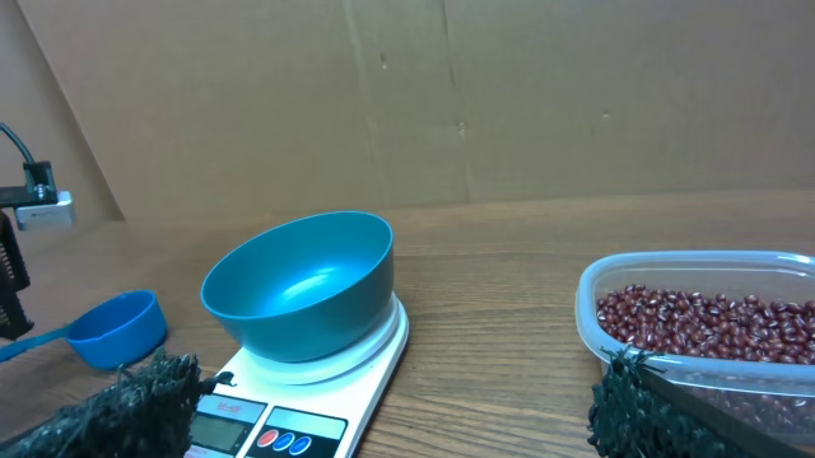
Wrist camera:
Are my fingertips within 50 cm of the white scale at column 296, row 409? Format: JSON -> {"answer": true}
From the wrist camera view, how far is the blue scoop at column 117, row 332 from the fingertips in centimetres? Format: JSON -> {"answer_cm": 43.7}
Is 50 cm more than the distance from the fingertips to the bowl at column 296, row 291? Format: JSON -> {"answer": true}
